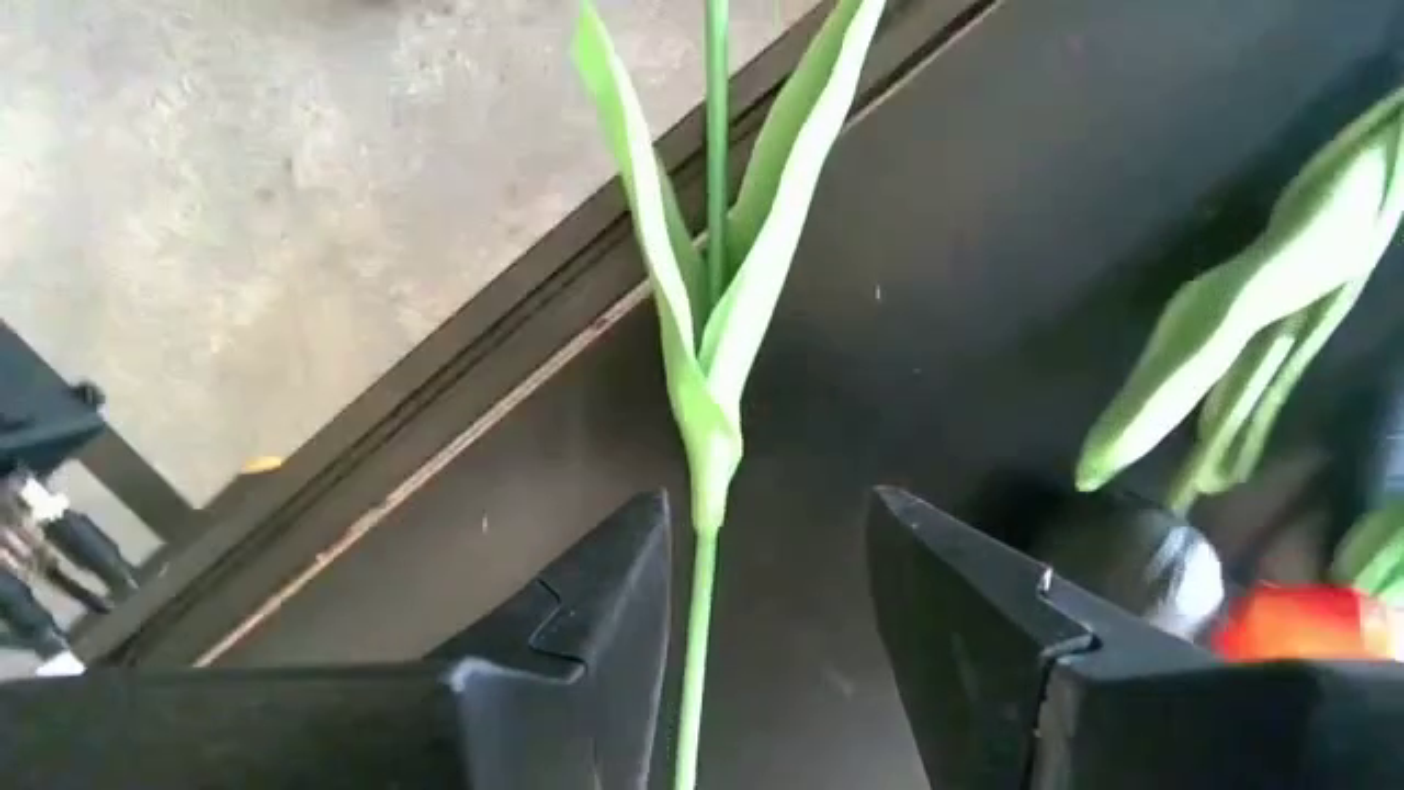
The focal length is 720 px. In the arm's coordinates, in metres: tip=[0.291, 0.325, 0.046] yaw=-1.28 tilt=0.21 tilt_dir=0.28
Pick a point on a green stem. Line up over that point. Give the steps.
Green stem: pixel (707, 330)
Where the gripper would land: (763, 446)
Gap right in the image ≈ -0.012 m
Gap up in the image ≈ 0.027 m
Image right, in the arm's axes = (cos(yaw), sin(yaw)) = (cos(-1.28), sin(-1.28)) = (0.287, -0.958)
Image up, in the arm's axes = (-sin(yaw), cos(yaw)) = (0.958, 0.287)
Move = gap right * image right + gap up * image up = -0.012 * (0.287, -0.958) + 0.027 * (0.958, 0.287) = (0.022, 0.019) m
New position = tip + move = (0.291, 0.325) + (0.022, 0.019) = (0.313, 0.344) m
Length of the move = sqrt(0.022^2 + 0.019^2) = 0.029 m
Lined up already (within 0.02 m)? 0.029 >= 0.02, so no
